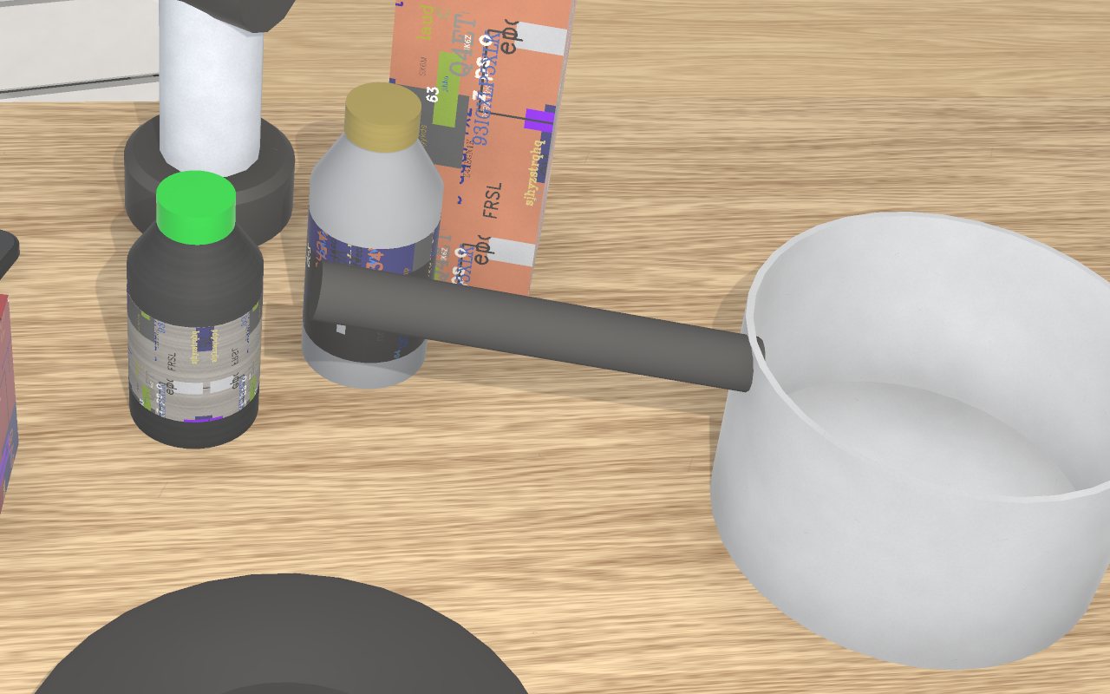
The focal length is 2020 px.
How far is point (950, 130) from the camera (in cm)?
107.0
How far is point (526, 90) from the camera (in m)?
0.841
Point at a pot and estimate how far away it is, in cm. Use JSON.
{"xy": [891, 380], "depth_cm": 90.1}
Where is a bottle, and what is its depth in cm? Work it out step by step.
Pixel: (194, 317)
Edges: (127, 309), (262, 309)
Apparent size = 262 − 127 = 135 px
Physical size ≈ 5.2 cm
Distance = focal length × physical size ÷ apparent size = 2020 × 5.2 ÷ 135 = 77.8 cm
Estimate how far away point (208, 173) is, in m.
0.782
